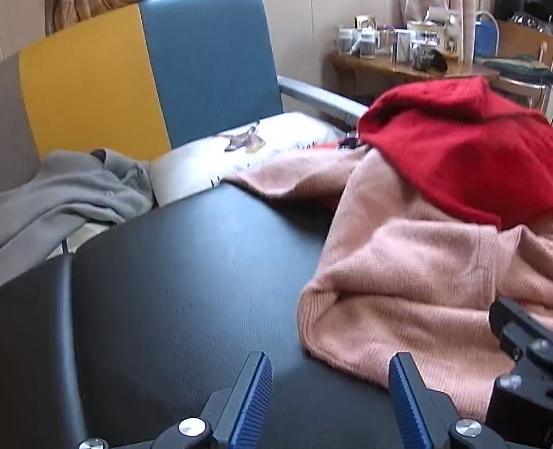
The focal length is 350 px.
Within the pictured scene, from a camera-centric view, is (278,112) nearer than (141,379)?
No

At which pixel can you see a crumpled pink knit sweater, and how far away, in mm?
[422, 280], 297 mm

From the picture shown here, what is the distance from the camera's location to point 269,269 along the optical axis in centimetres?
39.9

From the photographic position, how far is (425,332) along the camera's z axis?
0.913 ft

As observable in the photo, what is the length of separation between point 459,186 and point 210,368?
0.329m

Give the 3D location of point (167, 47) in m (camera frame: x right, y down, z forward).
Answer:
(-0.331, -0.514, 0.884)

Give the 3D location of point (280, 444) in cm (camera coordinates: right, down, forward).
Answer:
(-0.2, 16.9, 23.2)

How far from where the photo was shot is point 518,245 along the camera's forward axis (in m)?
0.291

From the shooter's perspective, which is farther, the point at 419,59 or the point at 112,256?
the point at 419,59

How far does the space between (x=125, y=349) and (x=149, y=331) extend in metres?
0.034

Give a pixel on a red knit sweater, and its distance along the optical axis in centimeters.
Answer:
(478, 155), 35.7 centimeters

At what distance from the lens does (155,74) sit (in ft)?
2.937

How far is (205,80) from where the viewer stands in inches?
37.99

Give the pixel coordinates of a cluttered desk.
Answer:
(393, 53)

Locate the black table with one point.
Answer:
[167, 297]

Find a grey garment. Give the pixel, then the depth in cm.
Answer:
(42, 212), 67.8 cm

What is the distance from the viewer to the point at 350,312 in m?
0.308

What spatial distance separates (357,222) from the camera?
1.251 feet

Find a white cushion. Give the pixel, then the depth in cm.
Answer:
[246,149], 83.2 cm

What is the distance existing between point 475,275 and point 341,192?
7.94 inches

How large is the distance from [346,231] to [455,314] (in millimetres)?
152

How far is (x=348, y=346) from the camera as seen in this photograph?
287 mm

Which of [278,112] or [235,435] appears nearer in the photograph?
[235,435]
